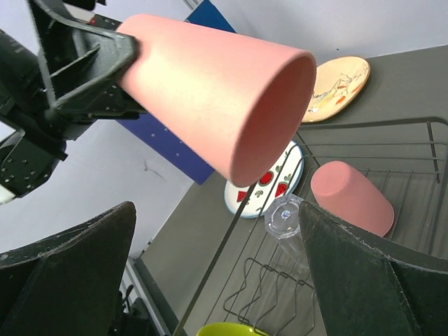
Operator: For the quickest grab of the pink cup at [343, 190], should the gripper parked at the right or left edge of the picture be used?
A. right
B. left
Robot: A
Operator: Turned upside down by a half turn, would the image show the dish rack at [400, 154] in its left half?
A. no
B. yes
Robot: B
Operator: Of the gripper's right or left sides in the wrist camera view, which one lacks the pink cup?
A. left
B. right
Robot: A
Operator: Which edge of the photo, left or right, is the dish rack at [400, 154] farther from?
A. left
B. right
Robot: A
